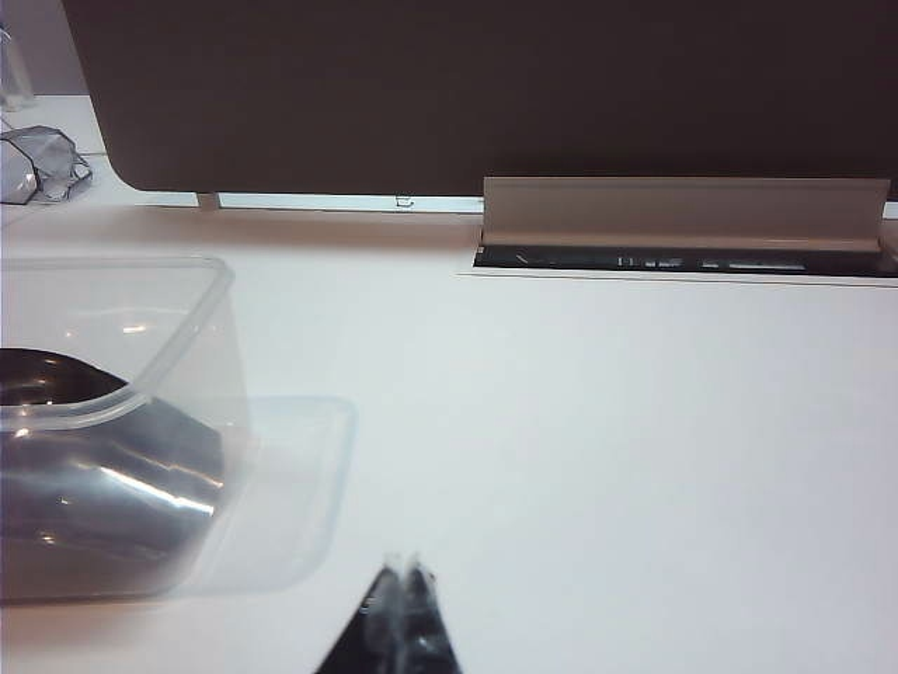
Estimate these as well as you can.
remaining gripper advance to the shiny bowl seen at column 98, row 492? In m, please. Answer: That'd be 0.123 m.
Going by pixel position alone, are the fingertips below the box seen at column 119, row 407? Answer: Yes.
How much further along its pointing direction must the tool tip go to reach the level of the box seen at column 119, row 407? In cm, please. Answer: 11.4 cm in the pointing direction.
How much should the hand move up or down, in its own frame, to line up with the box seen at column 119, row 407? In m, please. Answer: In the gripper's own frame, the vertical correction needed to align with the box seen at column 119, row 407 is 0.058 m down.
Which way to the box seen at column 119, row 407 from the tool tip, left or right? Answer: Hmm, left.
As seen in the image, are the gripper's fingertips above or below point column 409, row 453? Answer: In the image, the gripper's fingertips are below point column 409, row 453.
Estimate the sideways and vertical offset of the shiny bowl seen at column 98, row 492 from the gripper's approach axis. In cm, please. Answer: Move the gripper 13.9 cm to the left and 10.8 cm down.
